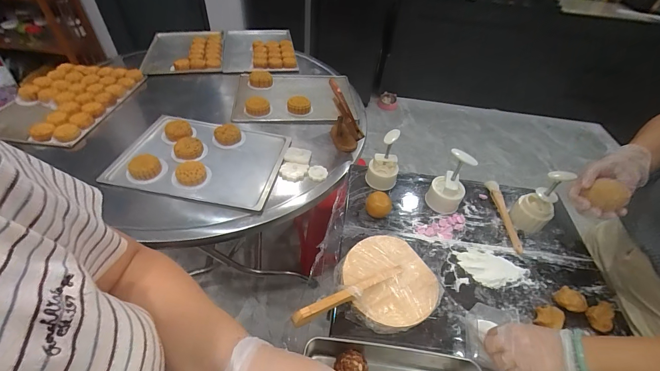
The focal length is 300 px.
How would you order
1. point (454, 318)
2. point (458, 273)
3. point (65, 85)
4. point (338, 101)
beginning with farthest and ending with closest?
point (65, 85), point (338, 101), point (458, 273), point (454, 318)

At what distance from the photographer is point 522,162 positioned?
2.122 meters

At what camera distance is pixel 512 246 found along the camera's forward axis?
70.5cm

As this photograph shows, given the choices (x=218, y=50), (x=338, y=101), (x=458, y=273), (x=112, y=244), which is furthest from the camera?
(x=218, y=50)

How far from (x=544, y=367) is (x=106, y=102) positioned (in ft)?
4.573

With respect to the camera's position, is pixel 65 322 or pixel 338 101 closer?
pixel 65 322

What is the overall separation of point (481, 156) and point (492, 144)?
0.232 metres

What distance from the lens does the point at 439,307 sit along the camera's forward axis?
0.603 m

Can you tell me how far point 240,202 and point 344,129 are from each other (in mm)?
407

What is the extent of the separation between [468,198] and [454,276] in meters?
0.238

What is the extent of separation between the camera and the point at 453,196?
0.731 meters

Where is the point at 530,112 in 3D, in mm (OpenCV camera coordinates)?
(1453, -528, 2195)

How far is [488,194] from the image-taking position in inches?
32.42

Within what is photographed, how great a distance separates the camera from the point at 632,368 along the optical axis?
0.391 metres

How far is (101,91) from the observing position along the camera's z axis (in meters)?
1.126

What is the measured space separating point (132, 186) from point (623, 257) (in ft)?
3.806

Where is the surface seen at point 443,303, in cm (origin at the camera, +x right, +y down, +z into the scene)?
(22.8, 23.6, 60.7)

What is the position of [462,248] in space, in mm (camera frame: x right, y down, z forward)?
(307, 145, 700)

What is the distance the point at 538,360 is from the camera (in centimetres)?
42.7

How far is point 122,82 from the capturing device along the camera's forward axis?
3.968 feet

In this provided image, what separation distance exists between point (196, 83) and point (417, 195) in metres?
1.069

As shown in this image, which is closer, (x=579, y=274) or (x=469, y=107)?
(x=579, y=274)

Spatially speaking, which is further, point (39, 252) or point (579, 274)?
point (579, 274)
